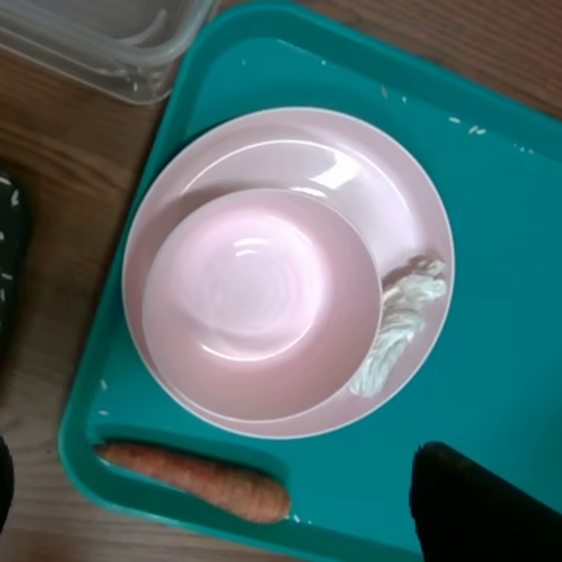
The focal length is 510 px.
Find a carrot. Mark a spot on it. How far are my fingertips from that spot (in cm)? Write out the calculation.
Where the fingertips would meet: pixel (208, 462), depth ≈ 9.5 cm
Carrot: pixel (234, 489), depth ≈ 30.3 cm
Forward = object depth - fingertip depth = 30.3 - 9.5 = 20.8 cm
Right of the fingertips ≈ 1.4 cm
Down from the fingertips ≈ 9.0 cm
Distance = √(forward² + right² + down²) = √(20.8² + 1.4² + 9.0²) = 22.7 cm
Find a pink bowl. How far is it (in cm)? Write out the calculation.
Position in the image: (263, 295)
Edges: (144, 298), (379, 312)
Apparent size = √((379 - 144)² + (312 - 298)²) = 235 px
Real size ≈ 12.3 cm
Distance = focal length × real size / apparent size = 510 × 12.3 / 235 = 26.7 cm
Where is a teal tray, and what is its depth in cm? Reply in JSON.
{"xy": [561, 205], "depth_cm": 30.8}
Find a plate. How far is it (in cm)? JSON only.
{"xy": [311, 150], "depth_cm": 27.5}
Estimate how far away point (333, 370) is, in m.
0.27
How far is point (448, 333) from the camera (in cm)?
31.8
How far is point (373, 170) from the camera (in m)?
0.28
